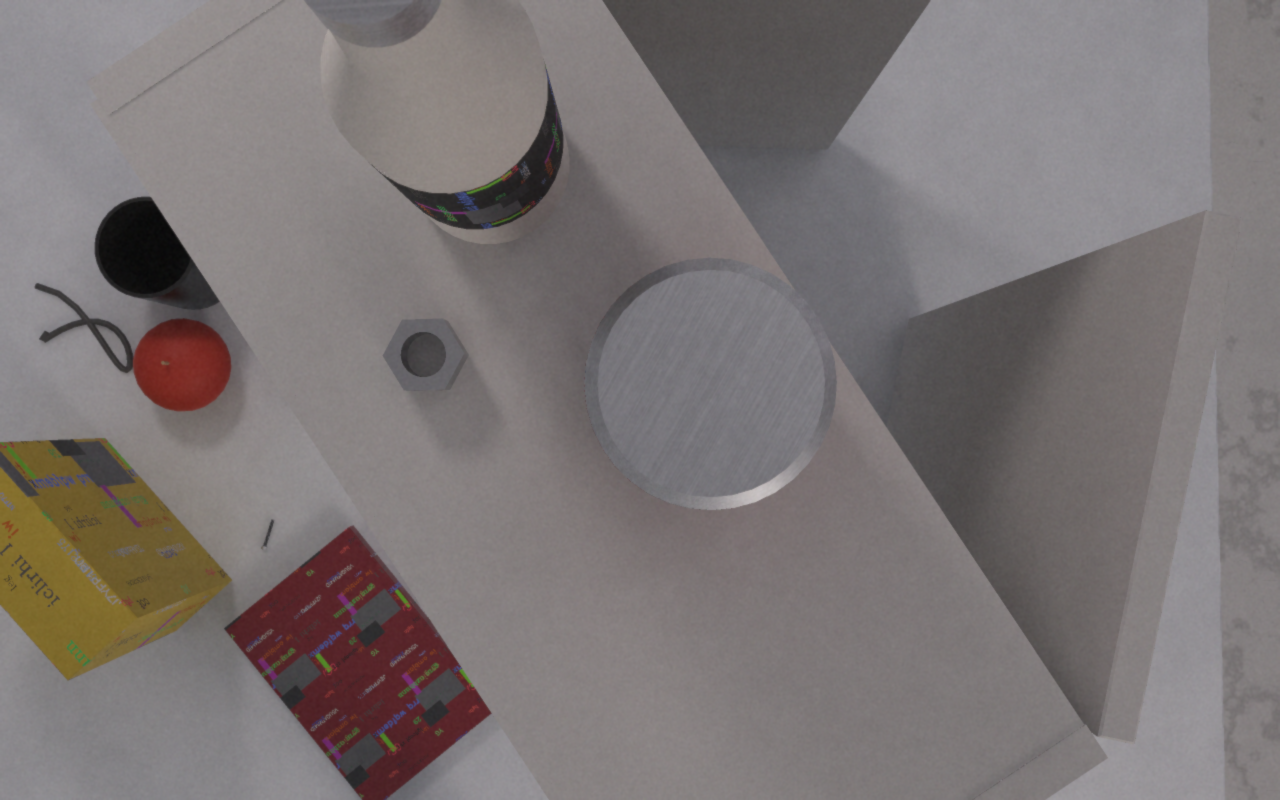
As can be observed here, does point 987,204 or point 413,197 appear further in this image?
point 987,204

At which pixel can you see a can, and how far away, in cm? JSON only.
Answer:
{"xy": [710, 383], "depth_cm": 39.4}

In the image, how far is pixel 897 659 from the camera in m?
0.50

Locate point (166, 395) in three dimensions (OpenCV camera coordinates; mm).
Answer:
(-354, -3, 1014)

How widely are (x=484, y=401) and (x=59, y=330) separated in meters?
0.69

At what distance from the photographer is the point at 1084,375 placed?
606 mm

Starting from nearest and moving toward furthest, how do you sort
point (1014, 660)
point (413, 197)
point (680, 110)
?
point (413, 197) → point (1014, 660) → point (680, 110)

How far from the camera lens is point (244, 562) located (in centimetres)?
107.1

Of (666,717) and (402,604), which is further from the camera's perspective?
(402,604)

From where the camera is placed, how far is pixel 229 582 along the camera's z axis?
3.505 feet

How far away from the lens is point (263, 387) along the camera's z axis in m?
1.07

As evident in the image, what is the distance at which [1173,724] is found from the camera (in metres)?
1.07

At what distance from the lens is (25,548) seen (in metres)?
0.87

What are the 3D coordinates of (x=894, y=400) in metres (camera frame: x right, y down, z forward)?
(0.198, 0.000, 1.057)

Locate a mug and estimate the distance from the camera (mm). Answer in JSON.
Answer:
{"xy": [149, 257], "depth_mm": 1068}

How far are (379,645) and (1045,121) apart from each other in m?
0.67

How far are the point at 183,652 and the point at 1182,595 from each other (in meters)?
0.79

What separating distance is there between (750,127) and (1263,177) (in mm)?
1124

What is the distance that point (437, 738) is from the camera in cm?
105.3
